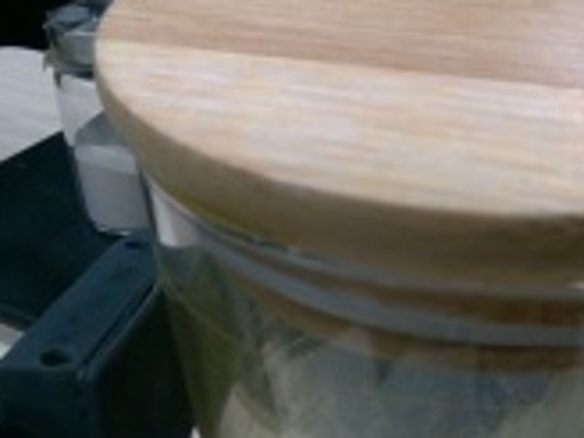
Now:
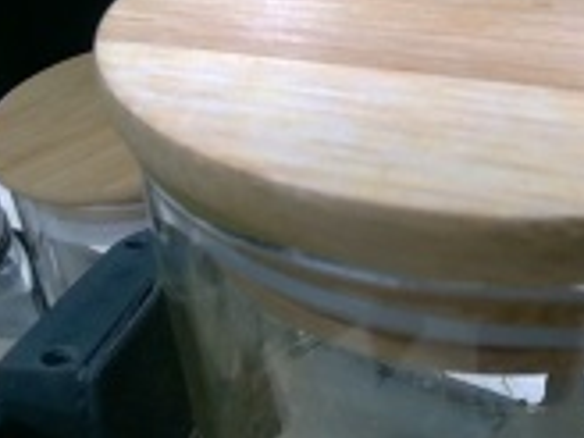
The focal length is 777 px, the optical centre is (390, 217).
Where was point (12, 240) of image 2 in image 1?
hidden
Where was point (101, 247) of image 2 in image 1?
out of view
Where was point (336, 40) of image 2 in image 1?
moved
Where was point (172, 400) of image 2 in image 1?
on the gripper
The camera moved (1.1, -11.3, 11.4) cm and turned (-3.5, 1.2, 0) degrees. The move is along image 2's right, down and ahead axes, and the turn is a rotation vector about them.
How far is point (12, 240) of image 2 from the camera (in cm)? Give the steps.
Match in image 1: hidden, so can't triangulate
Depth ≈ 25.5 cm
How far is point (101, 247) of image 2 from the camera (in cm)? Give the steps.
Match in image 1: out of view, so can't triangulate
Depth ≈ 17.4 cm
